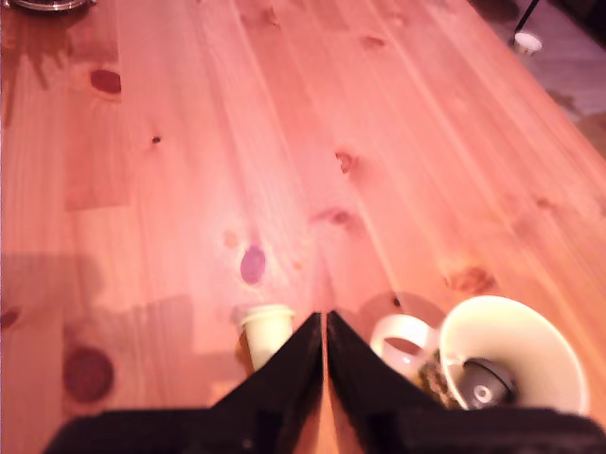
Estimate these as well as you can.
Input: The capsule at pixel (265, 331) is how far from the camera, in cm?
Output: Its depth is about 28.2 cm.
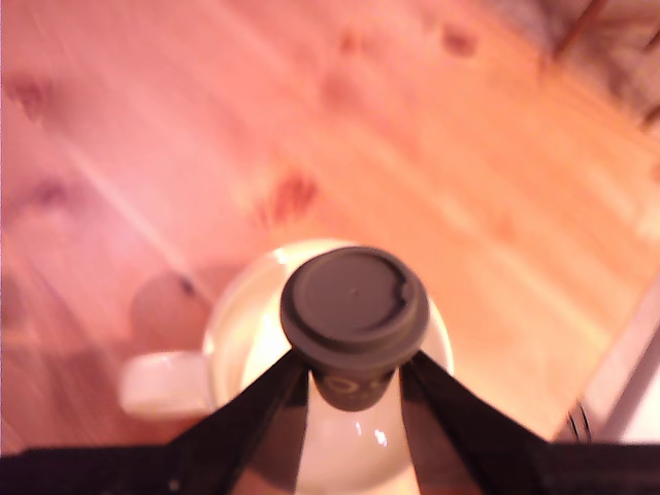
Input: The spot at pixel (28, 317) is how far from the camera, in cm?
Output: Its depth is about 21.3 cm.
